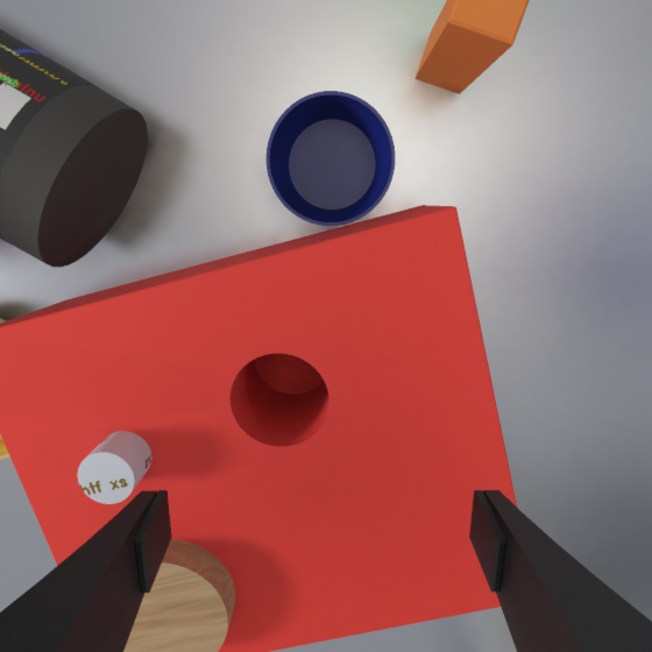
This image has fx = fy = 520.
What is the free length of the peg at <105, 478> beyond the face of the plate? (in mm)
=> 15
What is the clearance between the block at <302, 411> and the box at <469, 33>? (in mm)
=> 45
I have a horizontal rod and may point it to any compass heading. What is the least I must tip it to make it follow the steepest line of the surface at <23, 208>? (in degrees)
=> 20
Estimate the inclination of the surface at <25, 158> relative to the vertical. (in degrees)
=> 82
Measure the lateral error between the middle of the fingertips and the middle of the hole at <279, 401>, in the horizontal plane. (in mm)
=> 16
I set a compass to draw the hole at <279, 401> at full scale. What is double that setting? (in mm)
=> 32
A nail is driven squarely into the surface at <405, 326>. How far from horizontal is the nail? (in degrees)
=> 90
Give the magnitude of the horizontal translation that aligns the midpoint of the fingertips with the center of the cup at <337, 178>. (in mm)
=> 79
